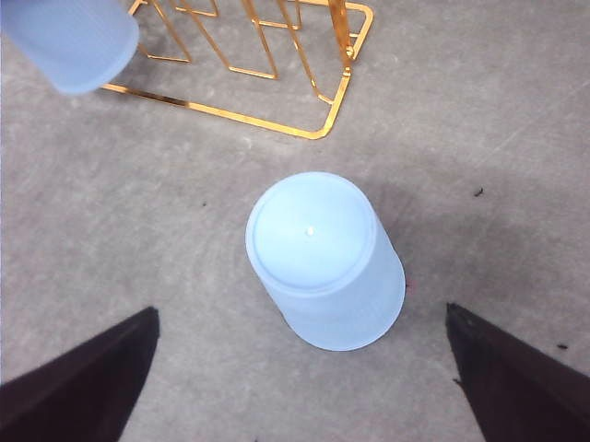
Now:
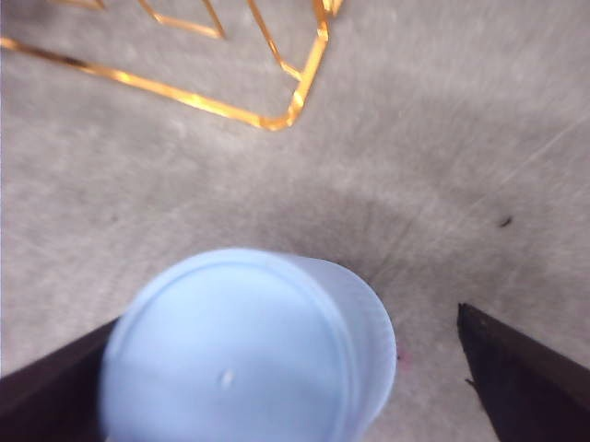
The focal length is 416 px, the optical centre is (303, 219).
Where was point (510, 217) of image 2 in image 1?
[482, 189]
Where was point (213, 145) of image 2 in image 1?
[271, 151]
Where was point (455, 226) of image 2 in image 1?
[444, 197]
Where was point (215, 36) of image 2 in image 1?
[271, 78]
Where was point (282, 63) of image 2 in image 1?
[319, 94]
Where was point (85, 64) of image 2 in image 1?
[178, 101]
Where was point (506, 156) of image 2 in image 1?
[478, 149]
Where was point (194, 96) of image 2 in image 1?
[257, 119]
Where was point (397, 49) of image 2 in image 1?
[399, 82]
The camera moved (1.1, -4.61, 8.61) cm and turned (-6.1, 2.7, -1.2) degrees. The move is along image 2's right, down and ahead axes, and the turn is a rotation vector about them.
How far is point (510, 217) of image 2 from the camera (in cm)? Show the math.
Match in image 1: (482, 189)
Lens distortion: small
Corrected for the turn = (482, 189) rotated by (6.1, -2.7, 1.2) degrees = (462, 149)
Shift in y = 149 - 217 = -68 px
Pixels from centre = 149 - 219 = -70 px
Depth = (focal length * move down - pixels from centre * move ahead) / shift = (416 * (-4.61) - (-70) * 8.61) / (-68) = (-1917.76 - (-602.7)) / (-68) = -1315.06 / (-68) = 19.3 cm
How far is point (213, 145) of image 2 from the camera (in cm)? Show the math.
Match in image 1: (271, 151)
Lens distortion: small
Corrected for the turn = (271, 151) rotated by (6.1, -2.7, 1.2) degrees = (252, 103)
Shift in y = 103 - 145 = -42 px
Pixels from centre = 103 - 219 = -116 px
Depth = (focal length * move down - pixels from centre * move ahead) / shift = (416 * (-4.61) - (-116) * 8.61) / (-42) = (-1917.76 - (-998.76)) / (-42) = -919 / (-42) = 21.9 cm
